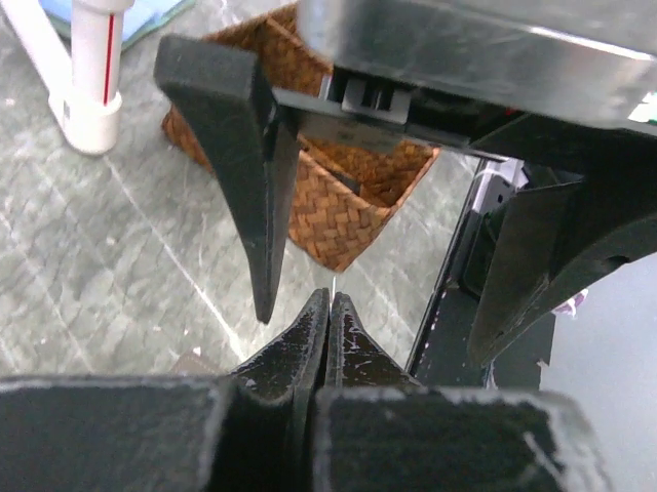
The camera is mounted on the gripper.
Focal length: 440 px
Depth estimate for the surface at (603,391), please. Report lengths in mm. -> Approximately 411 mm.
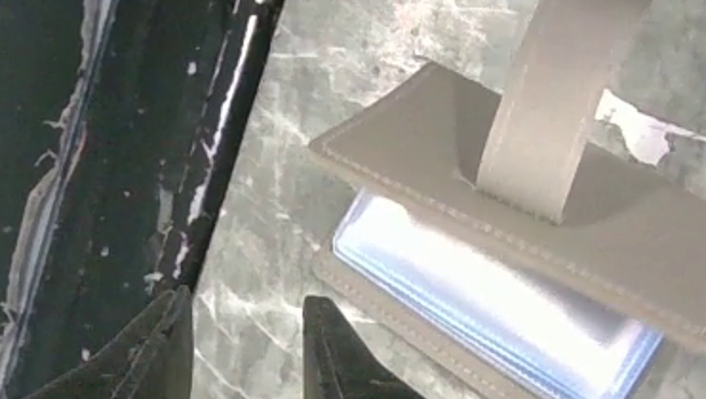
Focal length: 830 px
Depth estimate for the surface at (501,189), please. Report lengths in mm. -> Approximately 200 mm.
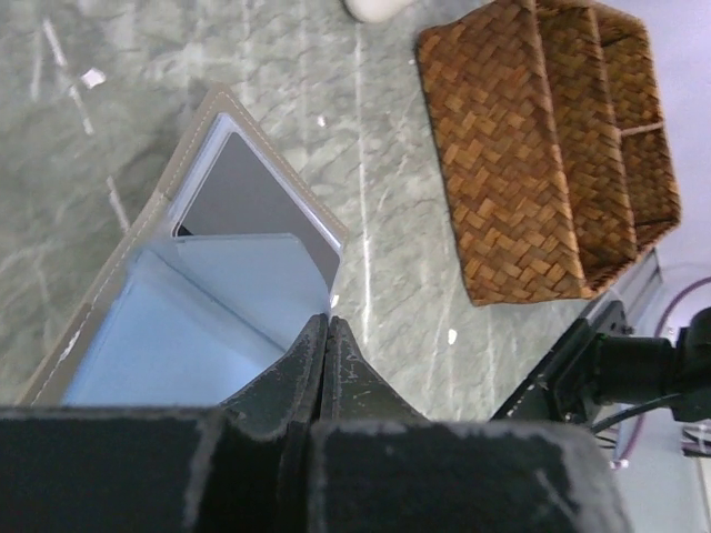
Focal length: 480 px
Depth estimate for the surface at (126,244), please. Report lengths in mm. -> Approximately 169 mm.
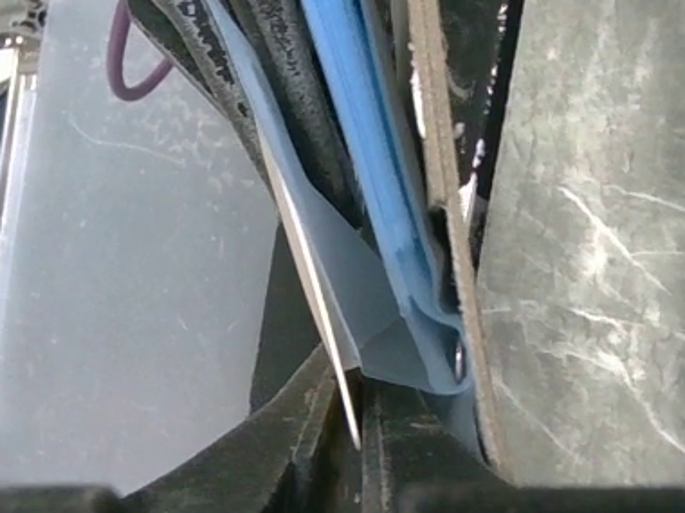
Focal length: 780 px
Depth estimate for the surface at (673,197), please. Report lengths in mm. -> Approximately 238 mm.
